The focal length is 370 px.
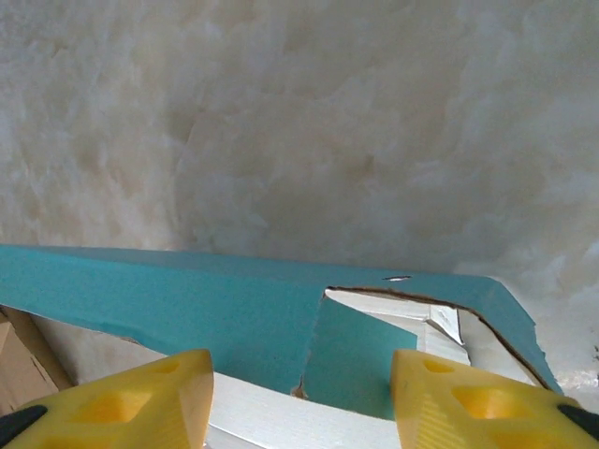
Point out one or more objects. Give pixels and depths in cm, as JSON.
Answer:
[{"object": "teal wall", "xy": [188, 299], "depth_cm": 11.0}]

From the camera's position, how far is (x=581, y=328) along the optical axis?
172 millimetres

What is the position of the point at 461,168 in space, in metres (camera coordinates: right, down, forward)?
(0.082, -0.030, 0.185)

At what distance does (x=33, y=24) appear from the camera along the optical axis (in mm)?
342

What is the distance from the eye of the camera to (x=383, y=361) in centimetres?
9.3

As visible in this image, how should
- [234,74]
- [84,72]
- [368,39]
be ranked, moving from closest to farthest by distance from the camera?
[368,39]
[234,74]
[84,72]

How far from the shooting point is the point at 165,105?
278 mm

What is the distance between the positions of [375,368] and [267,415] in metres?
0.227

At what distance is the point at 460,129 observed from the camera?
0.597 ft

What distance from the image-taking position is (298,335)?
0.088 m

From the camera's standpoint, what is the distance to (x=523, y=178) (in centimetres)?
17.2

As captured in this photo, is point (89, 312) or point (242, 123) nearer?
point (89, 312)

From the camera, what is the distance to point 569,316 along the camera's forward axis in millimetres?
173

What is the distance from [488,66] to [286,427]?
26.9 cm

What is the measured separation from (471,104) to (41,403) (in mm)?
194

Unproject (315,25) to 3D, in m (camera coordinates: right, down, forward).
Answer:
(0.009, -0.115, 0.208)

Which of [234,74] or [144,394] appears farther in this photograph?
[234,74]

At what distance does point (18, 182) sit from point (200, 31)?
1.033 ft
